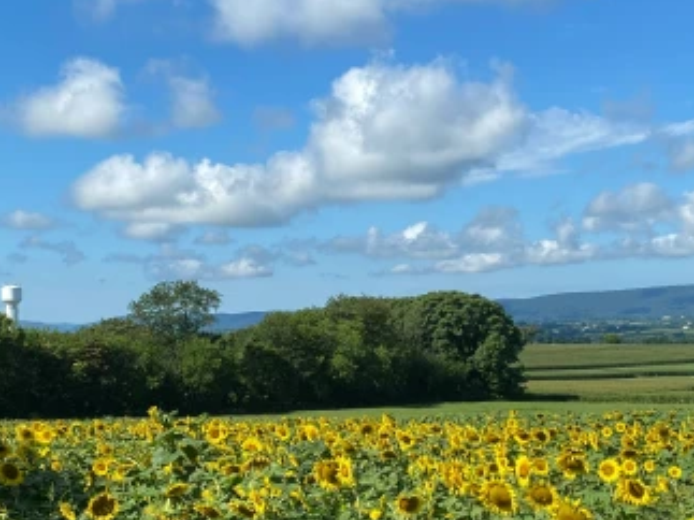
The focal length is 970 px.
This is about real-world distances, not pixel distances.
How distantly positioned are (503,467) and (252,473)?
1.74 metres

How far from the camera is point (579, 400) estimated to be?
73409 millimetres

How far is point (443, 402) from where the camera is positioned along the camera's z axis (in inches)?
3033

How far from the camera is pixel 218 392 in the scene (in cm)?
6583

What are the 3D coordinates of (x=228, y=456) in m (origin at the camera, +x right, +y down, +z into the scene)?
(-0.91, 1.52, 7.30)

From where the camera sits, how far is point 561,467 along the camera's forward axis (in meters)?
5.75

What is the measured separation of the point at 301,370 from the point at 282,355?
1848mm

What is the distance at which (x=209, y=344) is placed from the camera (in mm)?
67458

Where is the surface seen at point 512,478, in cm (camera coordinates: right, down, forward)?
(107, 141, 614)

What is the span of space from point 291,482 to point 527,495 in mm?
2295

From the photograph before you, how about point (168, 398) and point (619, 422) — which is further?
point (168, 398)

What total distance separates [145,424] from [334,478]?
4968 millimetres

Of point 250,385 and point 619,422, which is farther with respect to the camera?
point 250,385

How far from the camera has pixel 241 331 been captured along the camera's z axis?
247 ft

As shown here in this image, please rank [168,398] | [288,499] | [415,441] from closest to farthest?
1. [288,499]
2. [415,441]
3. [168,398]

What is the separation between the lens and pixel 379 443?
865cm

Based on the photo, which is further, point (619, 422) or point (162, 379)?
point (162, 379)

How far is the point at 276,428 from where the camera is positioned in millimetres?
9580

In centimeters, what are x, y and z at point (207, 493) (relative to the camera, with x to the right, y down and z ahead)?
(-93, 156, 632)

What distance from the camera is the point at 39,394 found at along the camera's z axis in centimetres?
5833

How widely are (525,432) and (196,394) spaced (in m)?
57.1

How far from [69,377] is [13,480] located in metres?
55.0

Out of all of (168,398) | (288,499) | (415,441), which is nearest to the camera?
(288,499)
